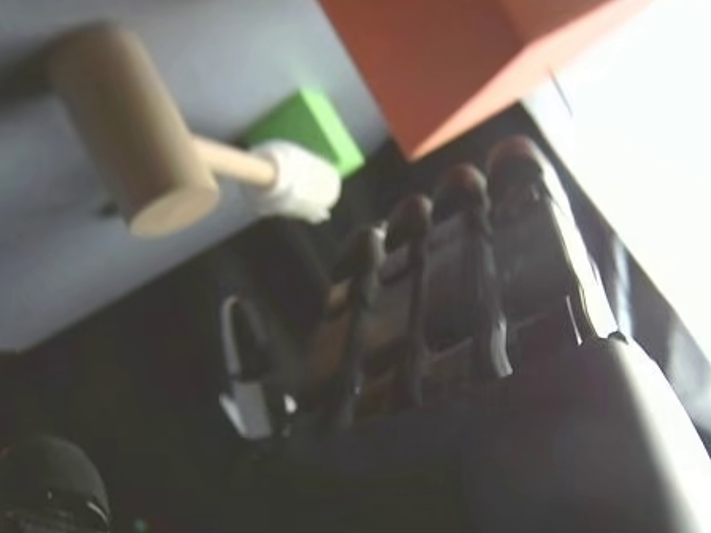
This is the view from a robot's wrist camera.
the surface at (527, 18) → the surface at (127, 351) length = 825 mm
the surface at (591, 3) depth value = 171 mm
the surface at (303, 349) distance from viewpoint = 920 mm
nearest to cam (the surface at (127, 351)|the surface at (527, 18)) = The surface at (527, 18)
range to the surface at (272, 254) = 941 mm
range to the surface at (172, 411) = 835 mm
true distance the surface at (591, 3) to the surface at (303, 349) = 800 mm
